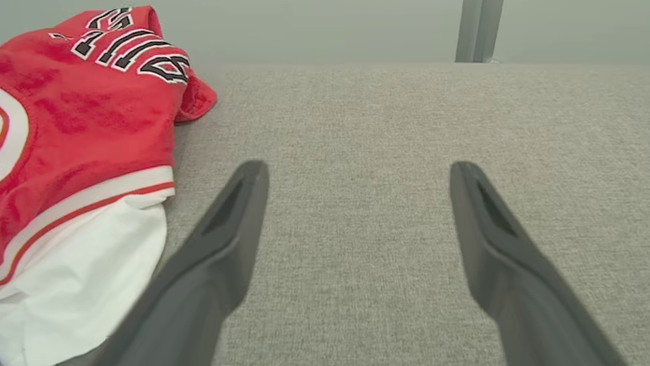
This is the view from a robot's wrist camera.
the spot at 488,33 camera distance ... 29.4 inches
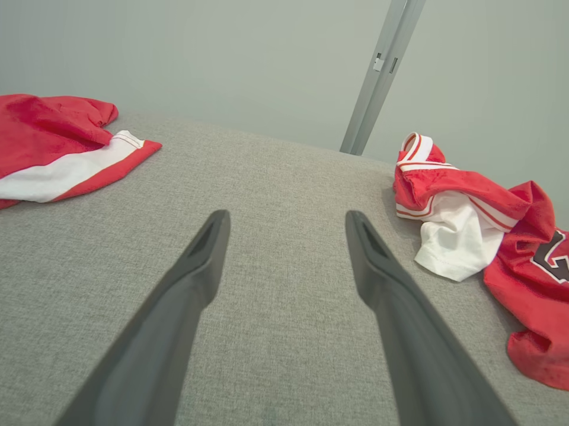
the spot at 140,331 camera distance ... 2.5 inches
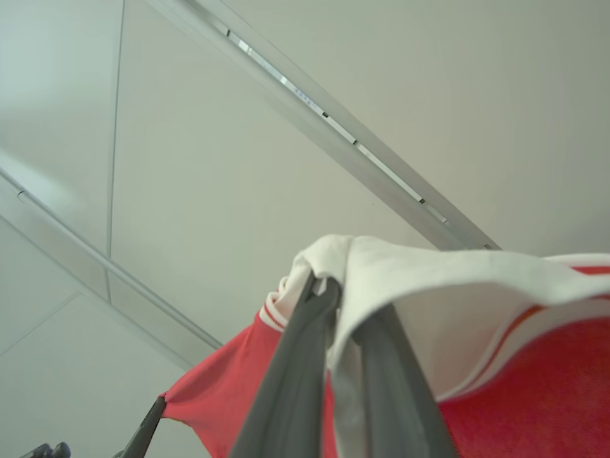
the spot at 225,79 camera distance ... 22.2 inches
